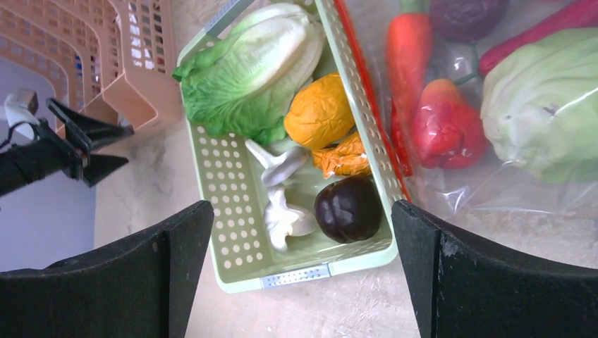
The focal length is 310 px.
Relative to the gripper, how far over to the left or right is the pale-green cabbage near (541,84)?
128 millimetres right
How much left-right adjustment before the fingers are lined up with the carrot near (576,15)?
181 millimetres right
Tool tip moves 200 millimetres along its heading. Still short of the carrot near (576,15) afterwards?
no
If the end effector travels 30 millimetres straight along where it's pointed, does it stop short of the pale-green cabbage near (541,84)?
yes
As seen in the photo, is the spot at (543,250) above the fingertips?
no
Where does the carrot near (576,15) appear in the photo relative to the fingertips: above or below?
above
